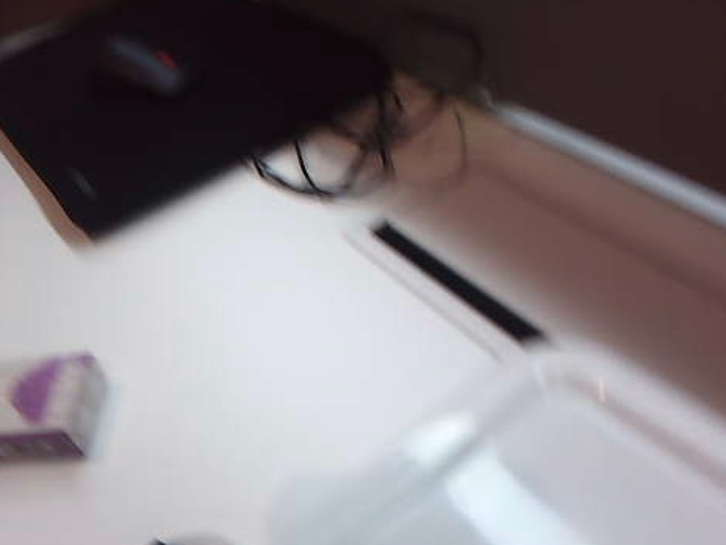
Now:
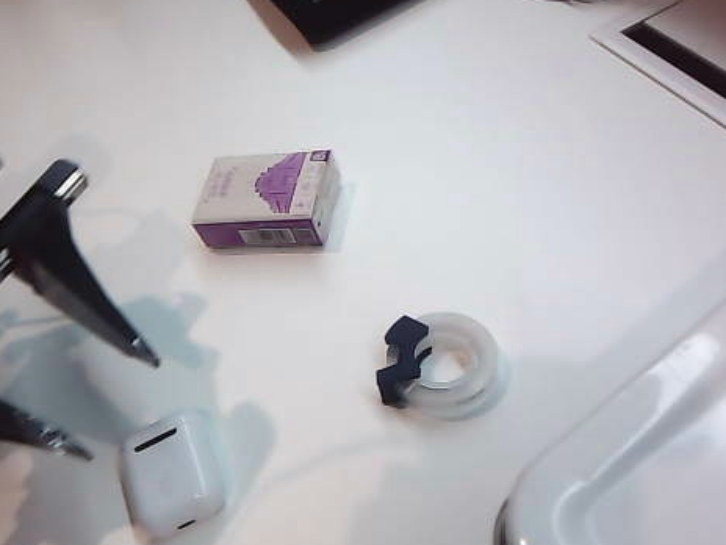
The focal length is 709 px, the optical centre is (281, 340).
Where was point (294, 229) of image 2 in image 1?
[50, 441]
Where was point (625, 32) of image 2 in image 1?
[372, 232]
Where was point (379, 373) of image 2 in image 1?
out of view
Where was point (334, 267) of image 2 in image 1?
[95, 477]
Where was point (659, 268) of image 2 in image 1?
[405, 471]
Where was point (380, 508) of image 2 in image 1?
out of view
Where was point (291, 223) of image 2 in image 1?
[45, 436]
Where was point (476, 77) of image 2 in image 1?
[242, 273]
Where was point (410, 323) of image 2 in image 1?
out of view
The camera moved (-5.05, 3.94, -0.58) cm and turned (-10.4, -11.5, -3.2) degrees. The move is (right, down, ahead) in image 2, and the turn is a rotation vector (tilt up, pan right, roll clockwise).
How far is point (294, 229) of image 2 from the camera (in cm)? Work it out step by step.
Same point in image 1: (50, 441)
Lens distortion: small
Corrected for the turn = (50, 441) rotated by (10.4, 11.5, 3.2) degrees = (200, 301)
Disparity in x = 200 − 294 = -94 px
Pixels from centre = 200 − 281 = -81 px
Depth = (focal length × move right − pixels from centre × move ahead) / disparity = (709 × (-5.05) − (-81) × (-0.58)) / (-94) = (-3580.45 − 46.98) / (-94) = -3627.43 / (-94) = 38.6 cm
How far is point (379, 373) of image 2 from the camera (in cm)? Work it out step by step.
Same point in image 1: out of view, so can't triangulate
Depth by eye ≈ 31.8 cm
